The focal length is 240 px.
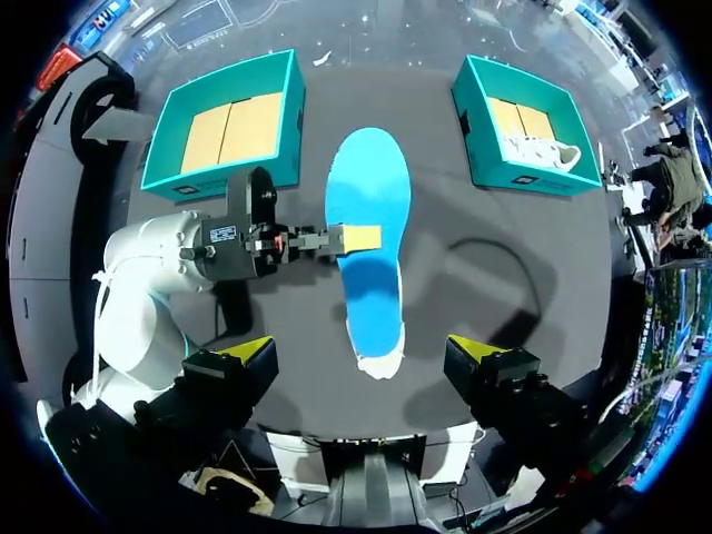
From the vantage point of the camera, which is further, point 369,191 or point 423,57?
point 423,57

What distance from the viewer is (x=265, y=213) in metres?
0.22

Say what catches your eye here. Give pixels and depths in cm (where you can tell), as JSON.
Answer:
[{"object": "shoe", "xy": [378, 362]}, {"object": "insole", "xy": [369, 223], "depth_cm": 23.0}]

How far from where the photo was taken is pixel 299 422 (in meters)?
0.46

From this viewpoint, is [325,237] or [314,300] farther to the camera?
[314,300]

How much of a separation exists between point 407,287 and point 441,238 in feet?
0.41

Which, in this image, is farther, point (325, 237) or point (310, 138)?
point (310, 138)

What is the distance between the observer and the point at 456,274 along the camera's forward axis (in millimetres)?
479

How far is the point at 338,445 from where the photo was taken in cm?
67.6

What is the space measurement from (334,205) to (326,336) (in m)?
0.33

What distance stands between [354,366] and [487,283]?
349 millimetres

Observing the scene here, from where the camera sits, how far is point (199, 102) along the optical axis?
445mm

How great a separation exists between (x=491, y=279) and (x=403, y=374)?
0.951 ft

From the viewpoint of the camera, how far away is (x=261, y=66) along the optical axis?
1.260 feet

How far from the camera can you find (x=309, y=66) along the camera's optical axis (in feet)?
1.64

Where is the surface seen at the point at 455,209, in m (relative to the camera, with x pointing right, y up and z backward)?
(0.207, 0.102, -0.484)

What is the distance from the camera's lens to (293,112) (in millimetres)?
411

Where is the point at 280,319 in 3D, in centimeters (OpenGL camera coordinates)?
(-17.3, -13.7, -47.4)
